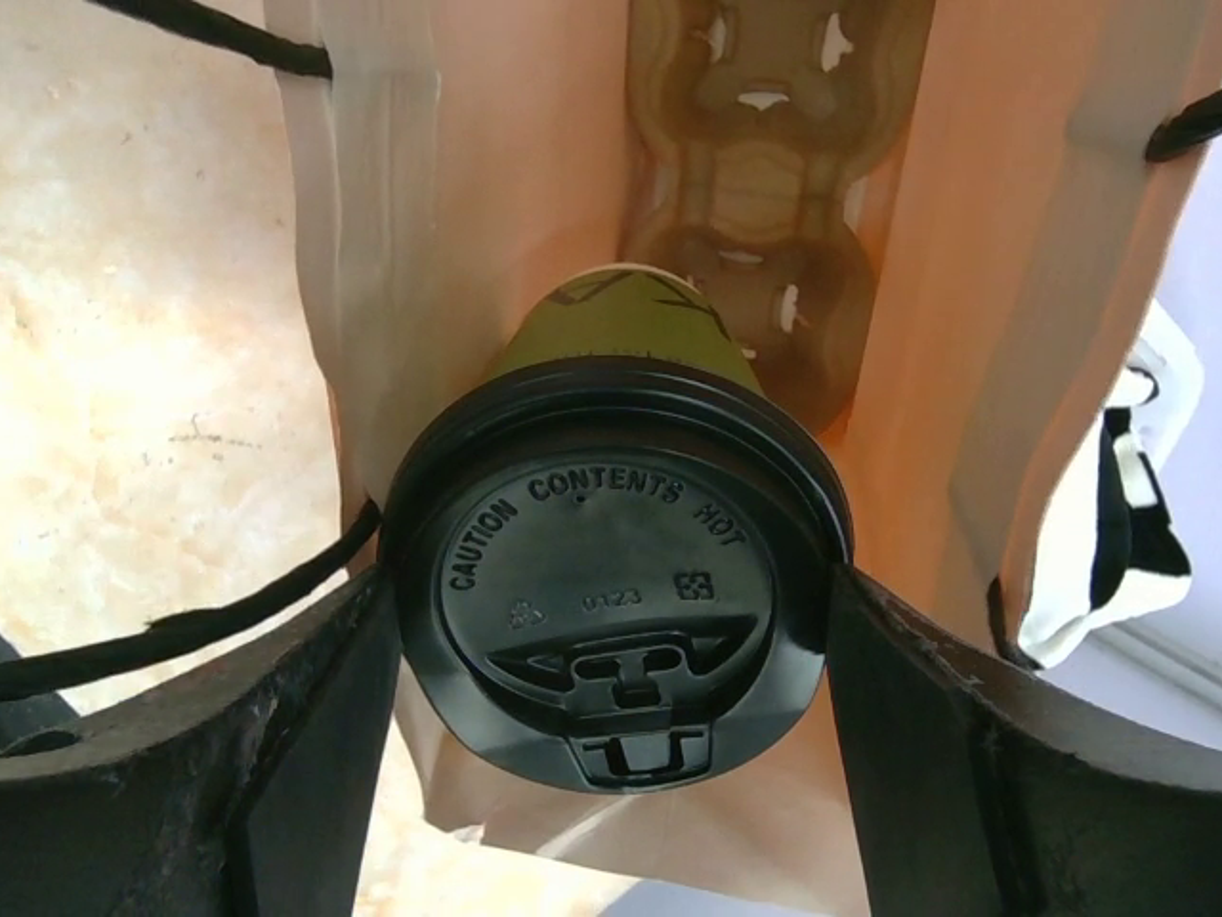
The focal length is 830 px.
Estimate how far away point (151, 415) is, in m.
0.295
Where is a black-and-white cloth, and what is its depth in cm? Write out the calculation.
Pixel: (1108, 564)
Opposite edges: (1100, 624), (1170, 317)
Span in pixels = √((1170 - 1100)² + (624 - 317)²) = 315 px
True span ≈ 20.6 cm
Depth = focal length · true span / span in pixels = 830 · 20.6 / 315 = 54.3 cm
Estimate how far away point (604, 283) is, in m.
0.203
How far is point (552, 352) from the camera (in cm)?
16.1
